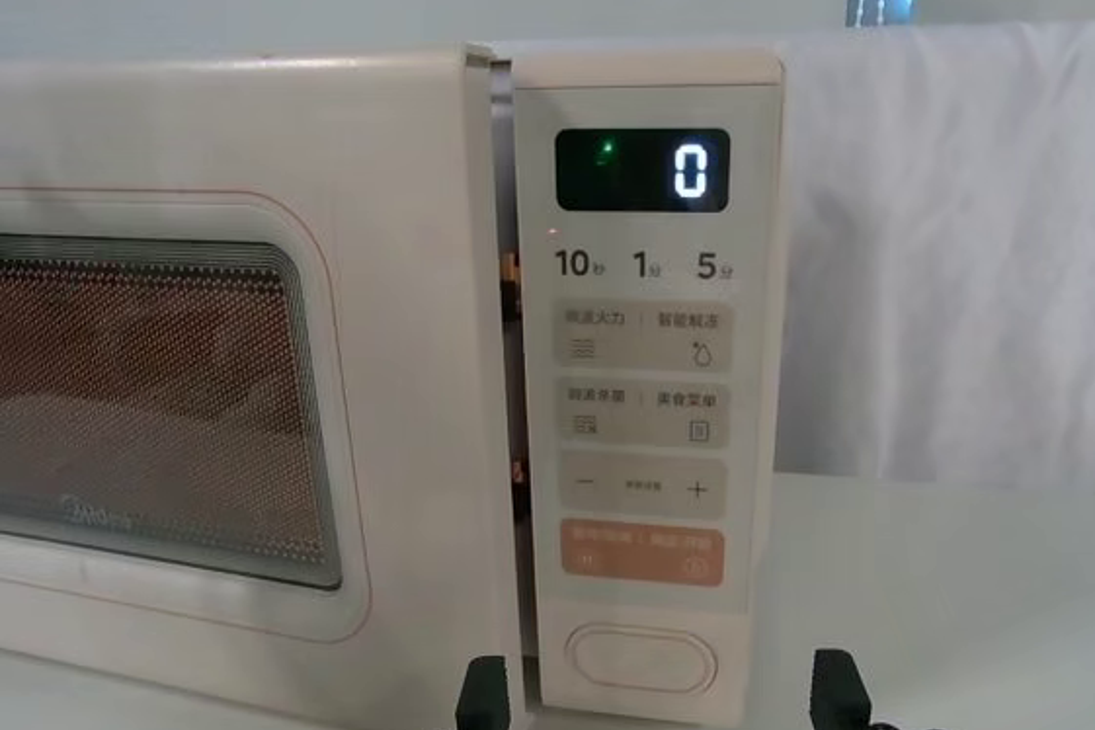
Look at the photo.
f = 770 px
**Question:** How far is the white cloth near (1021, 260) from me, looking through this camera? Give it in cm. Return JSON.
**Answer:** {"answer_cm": 55.6}

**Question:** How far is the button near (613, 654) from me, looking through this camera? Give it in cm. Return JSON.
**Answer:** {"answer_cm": 29.2}

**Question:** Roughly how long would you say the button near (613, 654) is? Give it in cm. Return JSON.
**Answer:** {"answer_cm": 5.7}

